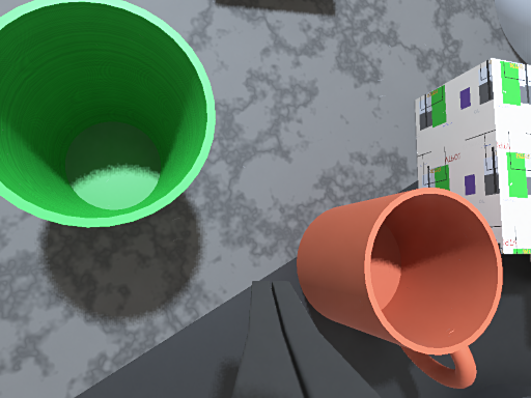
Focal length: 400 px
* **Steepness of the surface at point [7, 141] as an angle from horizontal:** 83 deg
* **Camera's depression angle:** 72 deg
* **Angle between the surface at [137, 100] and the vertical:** 7 deg
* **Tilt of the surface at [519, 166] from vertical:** 90 deg
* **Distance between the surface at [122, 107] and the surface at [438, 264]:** 20.6 cm
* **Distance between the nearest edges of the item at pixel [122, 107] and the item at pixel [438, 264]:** 8.5 cm
